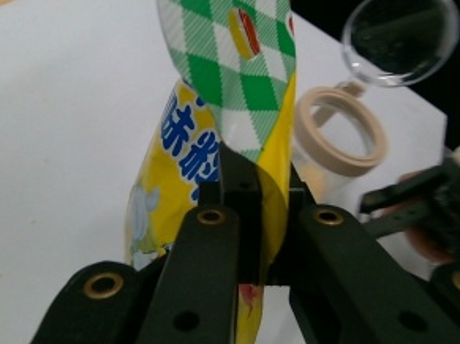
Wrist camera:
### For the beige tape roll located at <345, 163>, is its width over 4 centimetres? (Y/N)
Y

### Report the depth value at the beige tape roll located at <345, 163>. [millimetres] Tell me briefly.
From the lens, the beige tape roll located at <345, 163> is about 247 millimetres away.

